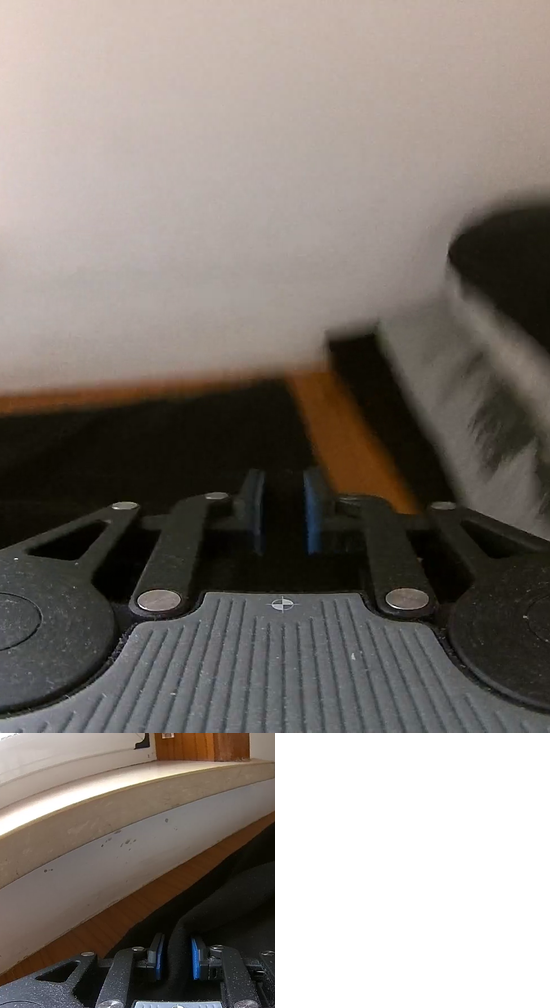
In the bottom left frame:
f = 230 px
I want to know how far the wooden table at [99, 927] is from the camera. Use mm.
about 203 mm
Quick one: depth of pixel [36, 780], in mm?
about 227 mm
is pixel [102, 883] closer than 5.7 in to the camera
no
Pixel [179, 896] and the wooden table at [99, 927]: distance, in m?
about 0.08 m
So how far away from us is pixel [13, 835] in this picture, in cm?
about 11 cm
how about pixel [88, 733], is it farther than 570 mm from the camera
no
